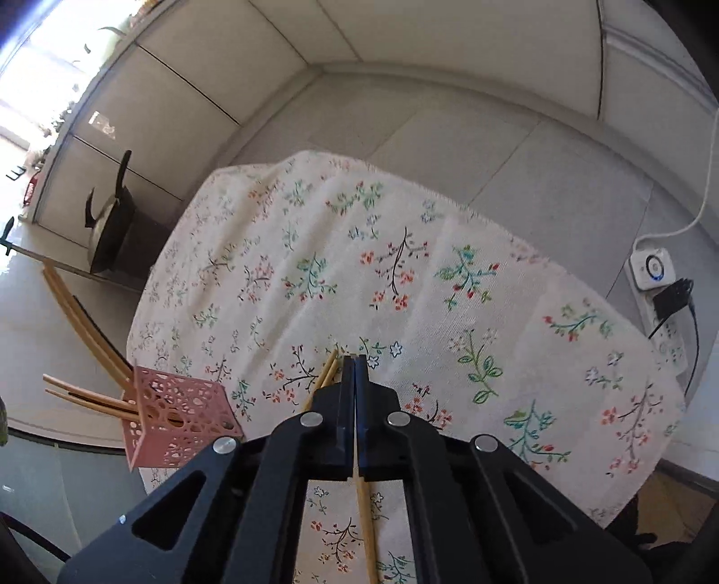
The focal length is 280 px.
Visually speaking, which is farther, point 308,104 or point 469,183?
point 308,104

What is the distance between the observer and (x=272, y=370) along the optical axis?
0.22 m

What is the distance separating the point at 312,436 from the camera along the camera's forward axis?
0.07 m

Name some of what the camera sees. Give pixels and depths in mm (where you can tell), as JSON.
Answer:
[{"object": "pink holder", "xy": [179, 418], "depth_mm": 177}, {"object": "chopstick", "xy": [368, 530], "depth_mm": 142}, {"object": "power strip", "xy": [671, 344]}, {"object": "floral tablecloth", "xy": [405, 270], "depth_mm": 192}]

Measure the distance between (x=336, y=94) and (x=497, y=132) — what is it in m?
0.64

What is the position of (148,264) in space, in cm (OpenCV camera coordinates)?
(-75.4, -12.1, 79.9)

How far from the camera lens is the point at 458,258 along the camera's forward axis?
0.17 m

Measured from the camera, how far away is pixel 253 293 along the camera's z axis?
26.4cm

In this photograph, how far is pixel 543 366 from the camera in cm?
12.9

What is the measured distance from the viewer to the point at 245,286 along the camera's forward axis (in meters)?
0.27

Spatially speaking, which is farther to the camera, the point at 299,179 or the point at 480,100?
the point at 480,100

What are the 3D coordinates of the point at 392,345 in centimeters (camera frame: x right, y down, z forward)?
(2.5, 3.2, 18.1)

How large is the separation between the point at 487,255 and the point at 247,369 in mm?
220

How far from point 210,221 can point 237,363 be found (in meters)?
0.22

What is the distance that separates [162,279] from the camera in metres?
0.39

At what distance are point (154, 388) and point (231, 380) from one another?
3.29 inches

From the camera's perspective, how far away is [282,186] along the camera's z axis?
30.3 centimetres

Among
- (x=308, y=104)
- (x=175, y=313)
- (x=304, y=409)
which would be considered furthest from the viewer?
(x=308, y=104)
